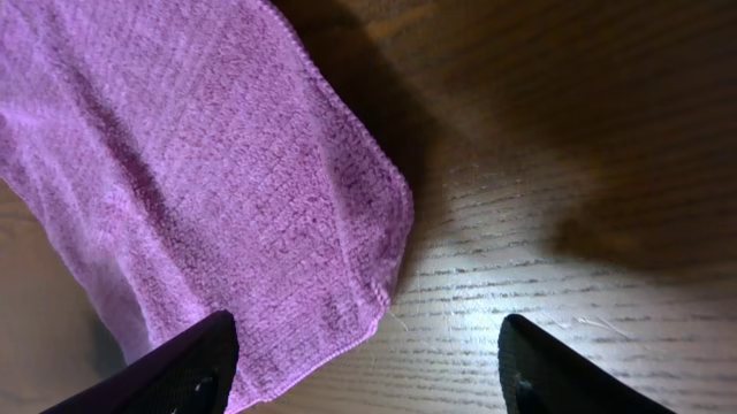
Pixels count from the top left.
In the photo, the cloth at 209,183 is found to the left of the gripper.
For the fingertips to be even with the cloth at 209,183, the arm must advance 93 mm.
